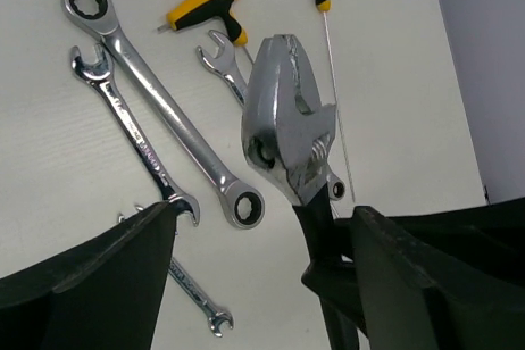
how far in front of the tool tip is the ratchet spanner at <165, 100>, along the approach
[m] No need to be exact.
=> 0.17 metres.
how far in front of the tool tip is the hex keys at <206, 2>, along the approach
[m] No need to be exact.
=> 0.24 metres.
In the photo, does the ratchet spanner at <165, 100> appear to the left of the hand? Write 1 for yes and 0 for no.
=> 1
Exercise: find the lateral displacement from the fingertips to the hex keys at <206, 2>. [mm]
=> 55 millimetres left.
